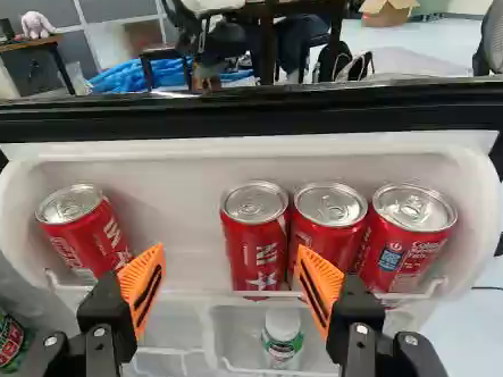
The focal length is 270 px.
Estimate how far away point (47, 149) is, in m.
0.234
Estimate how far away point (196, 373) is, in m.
0.387
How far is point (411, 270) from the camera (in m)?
0.208
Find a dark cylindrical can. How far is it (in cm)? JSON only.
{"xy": [254, 209], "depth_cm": 21.3}
